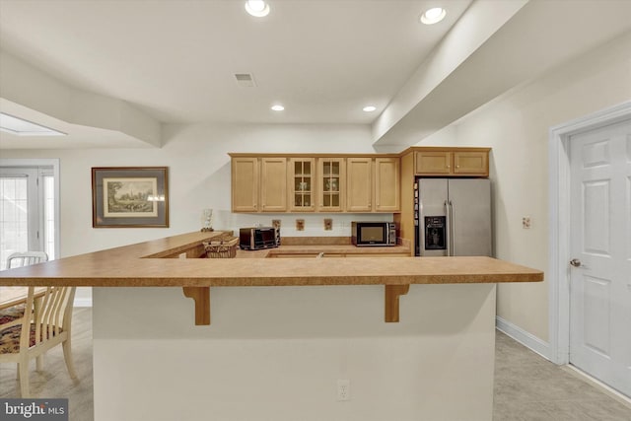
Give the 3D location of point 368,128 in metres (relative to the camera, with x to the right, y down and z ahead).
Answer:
(0.79, -1.22, 4.48)

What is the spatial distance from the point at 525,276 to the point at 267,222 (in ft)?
11.6

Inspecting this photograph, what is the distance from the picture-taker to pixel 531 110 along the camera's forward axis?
3070 mm

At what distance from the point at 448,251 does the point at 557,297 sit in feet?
3.57

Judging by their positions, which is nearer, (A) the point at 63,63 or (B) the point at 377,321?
(B) the point at 377,321

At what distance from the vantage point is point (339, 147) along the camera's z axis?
4480 millimetres

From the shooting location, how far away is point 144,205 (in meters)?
4.36

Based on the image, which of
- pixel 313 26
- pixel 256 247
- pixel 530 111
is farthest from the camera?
pixel 256 247

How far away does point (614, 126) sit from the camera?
7.63 ft

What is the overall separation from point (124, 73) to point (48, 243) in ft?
10.7

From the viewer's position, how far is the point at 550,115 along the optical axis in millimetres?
2826

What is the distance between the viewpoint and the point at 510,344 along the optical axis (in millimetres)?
3168

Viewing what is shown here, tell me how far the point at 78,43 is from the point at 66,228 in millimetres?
3136

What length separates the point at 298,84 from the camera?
9.98ft

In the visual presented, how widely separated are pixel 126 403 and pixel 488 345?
2011 millimetres

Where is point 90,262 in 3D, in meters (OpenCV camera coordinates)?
(-1.26, 0.29, 1.68)

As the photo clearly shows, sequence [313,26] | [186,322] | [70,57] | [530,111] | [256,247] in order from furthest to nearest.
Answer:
[256,247], [530,111], [70,57], [313,26], [186,322]

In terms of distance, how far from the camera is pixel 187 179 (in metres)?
4.41

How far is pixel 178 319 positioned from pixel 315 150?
328 cm

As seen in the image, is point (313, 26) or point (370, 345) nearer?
point (370, 345)

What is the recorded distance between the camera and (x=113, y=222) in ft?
14.3

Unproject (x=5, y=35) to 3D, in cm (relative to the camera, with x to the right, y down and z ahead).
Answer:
(-222, -126, 215)

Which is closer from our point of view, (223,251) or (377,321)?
(377,321)
